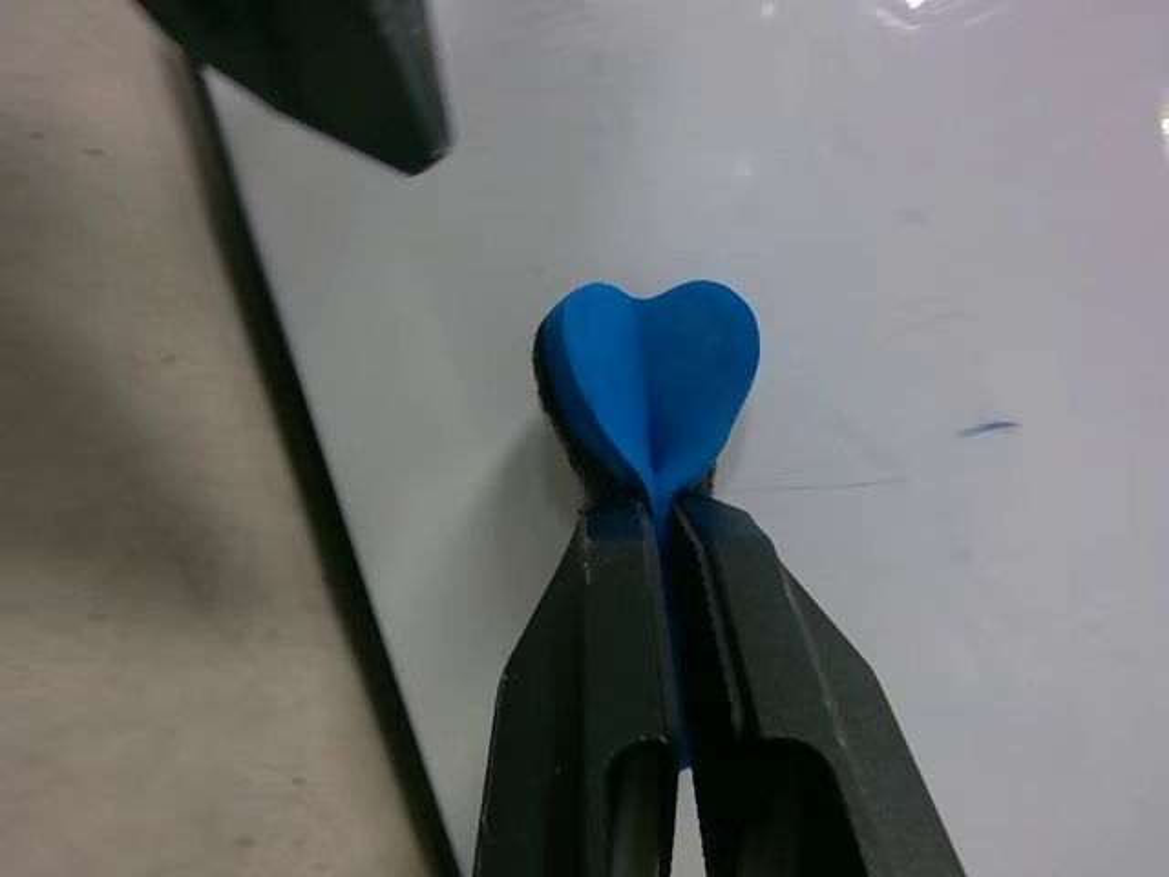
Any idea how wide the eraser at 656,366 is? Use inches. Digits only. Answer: 1.3
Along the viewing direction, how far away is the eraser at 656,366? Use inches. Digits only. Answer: 4.2
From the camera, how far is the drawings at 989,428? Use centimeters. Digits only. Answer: 11.0
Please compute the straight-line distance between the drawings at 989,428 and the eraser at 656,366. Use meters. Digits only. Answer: 0.052
